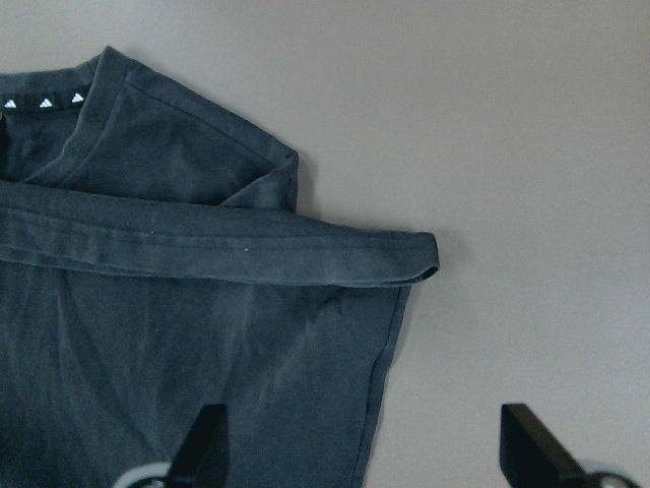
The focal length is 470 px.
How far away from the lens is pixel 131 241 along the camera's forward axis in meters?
0.270

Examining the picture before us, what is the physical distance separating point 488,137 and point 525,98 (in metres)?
0.029

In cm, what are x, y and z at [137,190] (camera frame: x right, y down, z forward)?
(-11.3, -3.1, 28.1)

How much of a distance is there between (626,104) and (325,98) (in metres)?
0.160

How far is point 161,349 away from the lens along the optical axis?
280mm

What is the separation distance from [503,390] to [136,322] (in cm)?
21.4

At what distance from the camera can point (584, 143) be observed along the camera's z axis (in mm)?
251

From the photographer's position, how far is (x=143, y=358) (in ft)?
0.919

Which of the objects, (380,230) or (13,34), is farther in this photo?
(13,34)

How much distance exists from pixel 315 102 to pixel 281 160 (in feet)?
0.125

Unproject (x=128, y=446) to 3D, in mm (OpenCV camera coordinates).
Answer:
(-118, 122, 280)

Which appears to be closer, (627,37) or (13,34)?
(627,37)

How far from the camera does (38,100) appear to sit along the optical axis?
293 mm

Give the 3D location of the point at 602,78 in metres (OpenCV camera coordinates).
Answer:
(0.147, -0.087, 0.248)

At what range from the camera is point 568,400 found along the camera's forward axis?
0.249 metres

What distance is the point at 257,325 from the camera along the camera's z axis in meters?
0.272

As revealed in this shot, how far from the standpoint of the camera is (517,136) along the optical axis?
255 millimetres

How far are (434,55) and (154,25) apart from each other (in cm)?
16.6

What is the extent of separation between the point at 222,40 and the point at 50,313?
7.77 inches

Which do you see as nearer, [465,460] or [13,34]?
[465,460]

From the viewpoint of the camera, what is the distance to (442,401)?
0.257m
